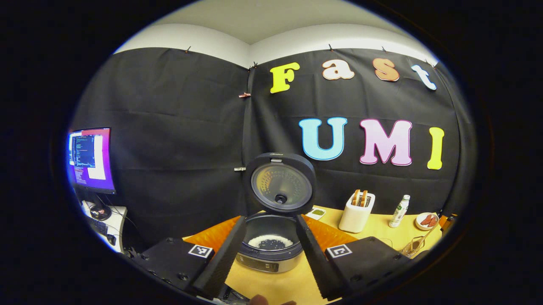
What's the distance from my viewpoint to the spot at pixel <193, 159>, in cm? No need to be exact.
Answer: 83 cm
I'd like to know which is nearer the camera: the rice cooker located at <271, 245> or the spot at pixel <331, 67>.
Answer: the rice cooker located at <271, 245>
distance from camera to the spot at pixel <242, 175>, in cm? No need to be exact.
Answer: 116 cm
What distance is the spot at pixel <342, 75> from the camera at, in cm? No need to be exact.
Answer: 70 cm
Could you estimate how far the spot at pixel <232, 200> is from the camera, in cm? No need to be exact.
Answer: 107 cm
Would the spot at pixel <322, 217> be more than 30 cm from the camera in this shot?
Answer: yes
